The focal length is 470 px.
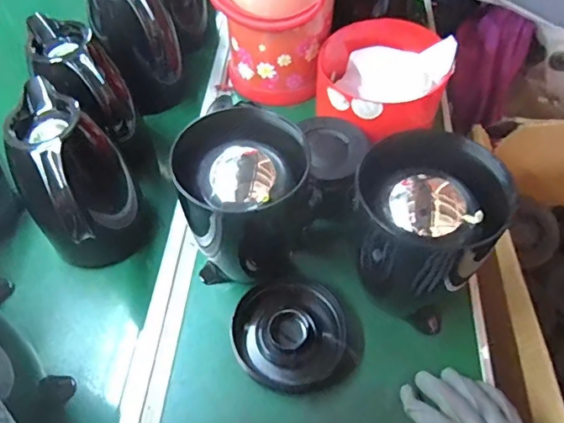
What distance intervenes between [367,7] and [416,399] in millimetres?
542

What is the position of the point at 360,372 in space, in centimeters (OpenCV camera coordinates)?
(8.1, 17.0, 51.0)

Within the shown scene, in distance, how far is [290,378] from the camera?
504 mm

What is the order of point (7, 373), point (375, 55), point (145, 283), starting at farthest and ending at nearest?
point (375, 55) → point (145, 283) → point (7, 373)

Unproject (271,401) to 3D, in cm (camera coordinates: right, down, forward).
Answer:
(-1.2, 19.8, 49.7)

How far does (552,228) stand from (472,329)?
38.1 cm

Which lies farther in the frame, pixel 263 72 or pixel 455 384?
pixel 263 72

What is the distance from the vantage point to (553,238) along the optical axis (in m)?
0.825

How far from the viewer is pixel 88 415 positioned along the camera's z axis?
19.34 inches

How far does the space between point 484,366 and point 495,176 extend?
8.17 inches

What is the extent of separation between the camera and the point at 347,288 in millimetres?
554

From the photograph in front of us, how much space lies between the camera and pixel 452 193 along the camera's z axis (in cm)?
43.7

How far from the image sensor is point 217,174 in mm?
469

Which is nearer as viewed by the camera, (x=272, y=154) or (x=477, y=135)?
(x=272, y=154)

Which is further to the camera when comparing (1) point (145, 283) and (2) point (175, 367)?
(1) point (145, 283)

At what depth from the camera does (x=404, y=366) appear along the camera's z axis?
0.512 m

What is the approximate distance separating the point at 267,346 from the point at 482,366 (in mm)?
224

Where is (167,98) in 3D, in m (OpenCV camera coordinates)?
(-0.179, -0.176, 0.724)

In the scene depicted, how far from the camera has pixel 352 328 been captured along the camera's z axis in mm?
529

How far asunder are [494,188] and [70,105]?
420 millimetres

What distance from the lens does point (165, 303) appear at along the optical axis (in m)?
0.550

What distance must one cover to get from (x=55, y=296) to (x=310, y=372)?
1.049ft

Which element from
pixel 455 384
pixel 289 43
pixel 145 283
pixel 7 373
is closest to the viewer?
pixel 7 373
